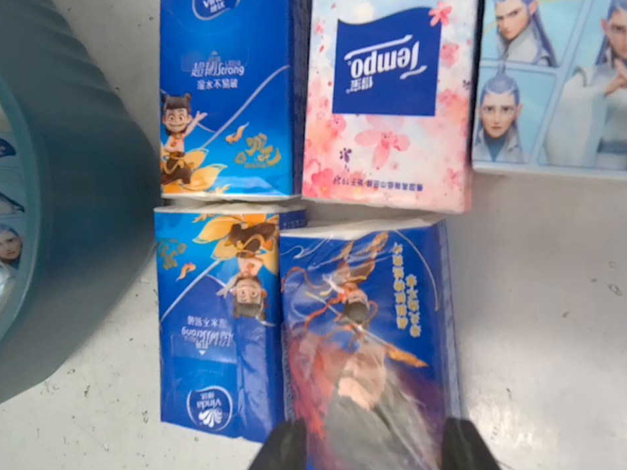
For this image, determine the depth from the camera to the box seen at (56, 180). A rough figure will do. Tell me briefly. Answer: Somewhere near 14 cm.
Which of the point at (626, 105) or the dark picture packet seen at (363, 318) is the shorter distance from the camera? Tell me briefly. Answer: The point at (626, 105) is the nearer one.
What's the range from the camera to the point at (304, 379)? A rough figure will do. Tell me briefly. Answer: Roughly 15 cm.
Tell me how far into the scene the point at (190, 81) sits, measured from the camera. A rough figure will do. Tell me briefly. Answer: Roughly 16 cm.
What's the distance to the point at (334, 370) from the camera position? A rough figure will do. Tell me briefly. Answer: 14 cm or so.
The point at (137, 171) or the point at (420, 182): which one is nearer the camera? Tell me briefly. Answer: The point at (420, 182), it seems.
